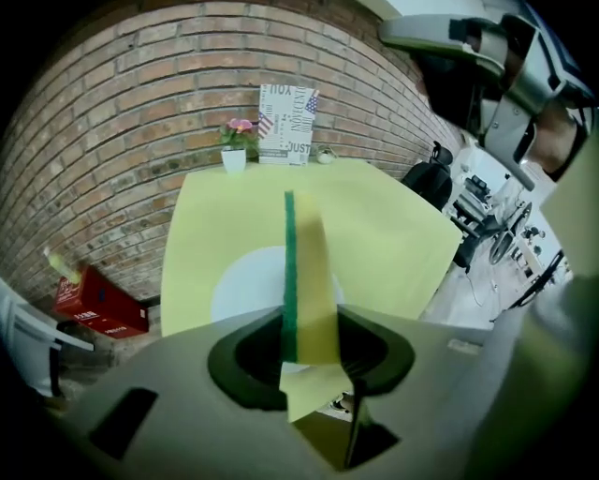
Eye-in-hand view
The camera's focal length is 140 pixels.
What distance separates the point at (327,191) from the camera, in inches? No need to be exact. ~14 inches
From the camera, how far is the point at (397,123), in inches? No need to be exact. ~23 inches
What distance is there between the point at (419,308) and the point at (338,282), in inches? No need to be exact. ~6 inches
